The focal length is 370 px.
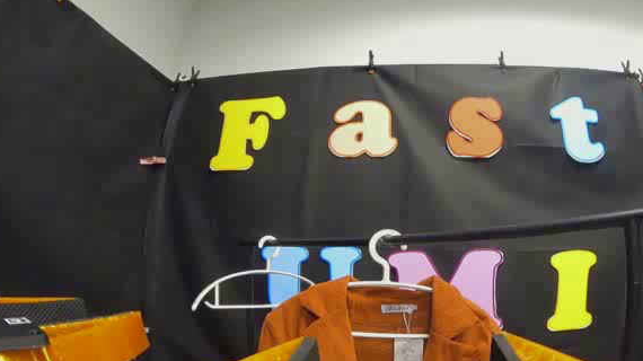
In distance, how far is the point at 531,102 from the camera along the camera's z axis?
1111 millimetres

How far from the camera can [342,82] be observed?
1315 millimetres

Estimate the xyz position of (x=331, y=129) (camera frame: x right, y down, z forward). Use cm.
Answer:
(3.0, -20.3, 125.7)

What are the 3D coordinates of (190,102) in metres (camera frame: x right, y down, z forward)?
(-0.562, -0.358, 1.407)

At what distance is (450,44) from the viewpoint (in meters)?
1.635

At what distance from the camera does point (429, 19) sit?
1.737 metres

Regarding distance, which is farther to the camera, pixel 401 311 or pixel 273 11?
pixel 273 11

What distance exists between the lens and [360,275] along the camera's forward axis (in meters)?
1.075

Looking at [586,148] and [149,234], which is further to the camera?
[149,234]

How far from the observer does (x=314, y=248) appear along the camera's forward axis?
1138mm

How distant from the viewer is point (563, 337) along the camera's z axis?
2.683 ft

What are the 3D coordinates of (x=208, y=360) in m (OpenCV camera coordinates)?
(-0.444, 0.714, 1.099)

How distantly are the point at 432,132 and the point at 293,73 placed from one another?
601mm

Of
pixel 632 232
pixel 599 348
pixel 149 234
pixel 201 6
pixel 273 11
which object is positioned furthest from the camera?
pixel 201 6

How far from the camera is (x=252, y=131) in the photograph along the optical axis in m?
1.297

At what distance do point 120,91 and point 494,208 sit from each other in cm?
140.3

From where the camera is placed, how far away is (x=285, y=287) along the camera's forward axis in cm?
110.6

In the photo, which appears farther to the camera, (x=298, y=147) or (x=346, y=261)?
(x=298, y=147)

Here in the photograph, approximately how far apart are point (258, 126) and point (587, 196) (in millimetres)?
1182

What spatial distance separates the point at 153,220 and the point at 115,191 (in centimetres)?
20.3

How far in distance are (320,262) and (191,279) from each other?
48.6cm

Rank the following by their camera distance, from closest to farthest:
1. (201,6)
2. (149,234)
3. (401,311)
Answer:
(401,311), (149,234), (201,6)

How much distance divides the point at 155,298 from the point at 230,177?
0.591 metres
